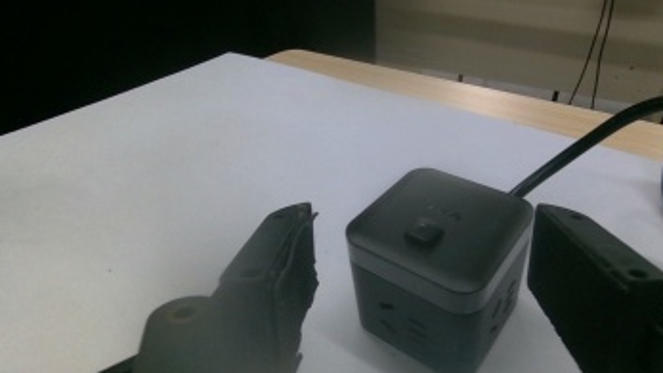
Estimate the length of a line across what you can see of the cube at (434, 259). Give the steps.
True size ≈ 7.9 cm
Edge pixels: (388, 341), (478, 183)
Size in the image = √((478 − 388)² + (341 − 183)²) = 182 px
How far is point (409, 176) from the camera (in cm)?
18.9
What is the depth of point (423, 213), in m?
0.168
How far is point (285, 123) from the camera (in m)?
0.368
